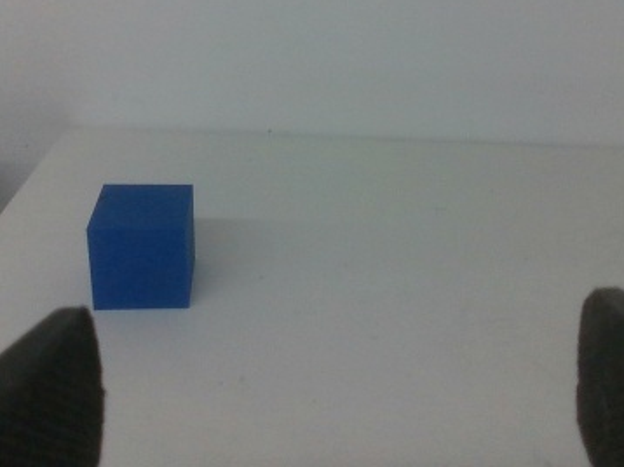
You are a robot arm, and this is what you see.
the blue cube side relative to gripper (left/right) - left
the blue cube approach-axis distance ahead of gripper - 276 mm
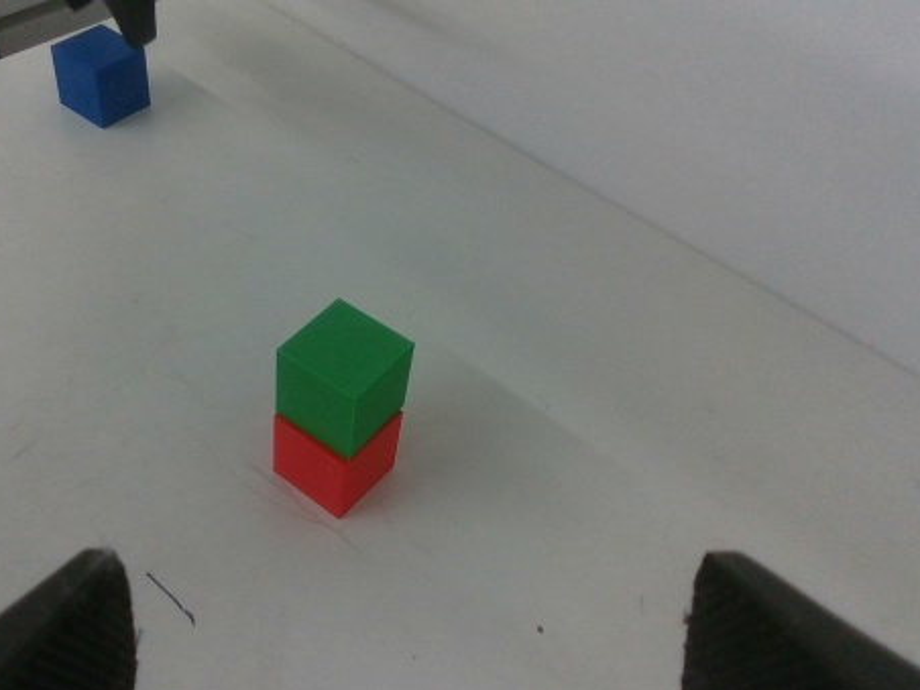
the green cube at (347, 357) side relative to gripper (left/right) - left
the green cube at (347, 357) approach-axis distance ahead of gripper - 325 mm
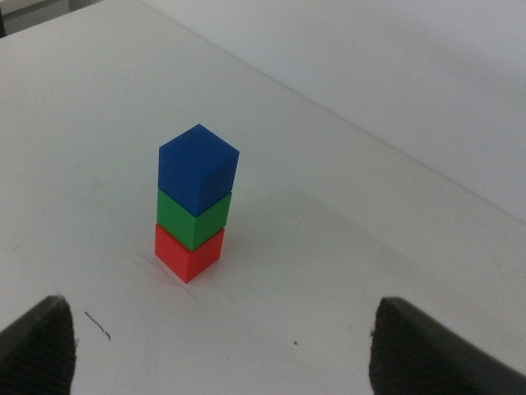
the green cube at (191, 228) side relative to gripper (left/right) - left
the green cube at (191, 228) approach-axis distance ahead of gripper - 313 mm
